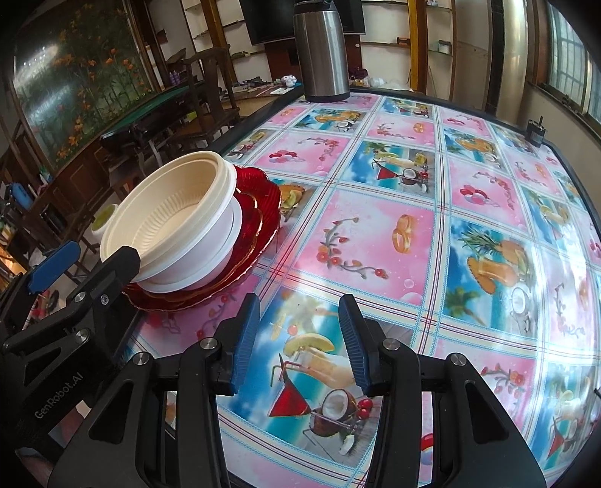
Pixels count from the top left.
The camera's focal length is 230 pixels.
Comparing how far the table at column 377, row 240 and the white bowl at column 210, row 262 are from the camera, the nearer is the white bowl.
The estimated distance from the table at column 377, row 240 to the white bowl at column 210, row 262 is 16 cm.
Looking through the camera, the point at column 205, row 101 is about 124 cm away.
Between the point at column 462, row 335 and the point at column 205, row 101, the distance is 167 cm.
